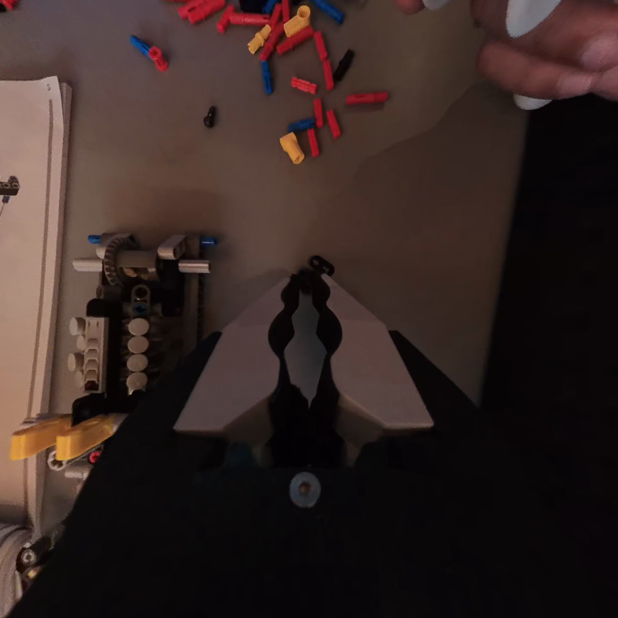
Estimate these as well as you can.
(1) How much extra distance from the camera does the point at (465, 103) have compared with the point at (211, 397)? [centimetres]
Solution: 8.0
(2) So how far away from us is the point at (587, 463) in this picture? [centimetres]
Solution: 12.7
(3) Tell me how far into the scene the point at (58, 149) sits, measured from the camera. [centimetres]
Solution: 15.4
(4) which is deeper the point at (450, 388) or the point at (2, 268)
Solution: point at (2, 268)
